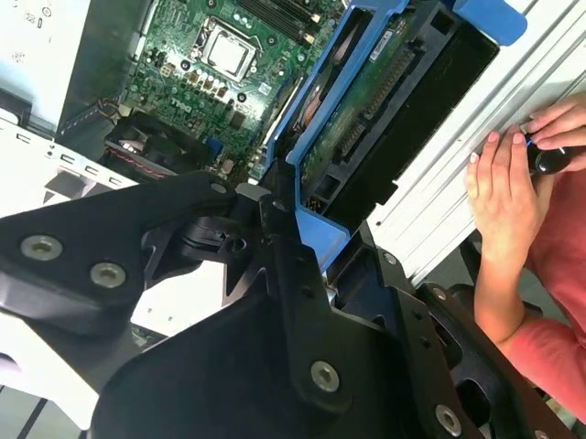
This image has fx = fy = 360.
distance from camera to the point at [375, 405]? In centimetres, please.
Estimated at 7.2 centimetres.
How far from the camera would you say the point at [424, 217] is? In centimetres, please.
It's roughly 56.3 centimetres from the lens.
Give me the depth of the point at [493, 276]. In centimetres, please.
Maybe 58.7 centimetres.
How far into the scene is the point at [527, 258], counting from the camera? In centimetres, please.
About 74.8 centimetres.
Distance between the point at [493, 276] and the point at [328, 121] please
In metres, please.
Close to 0.558 metres.
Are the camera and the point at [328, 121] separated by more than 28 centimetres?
no
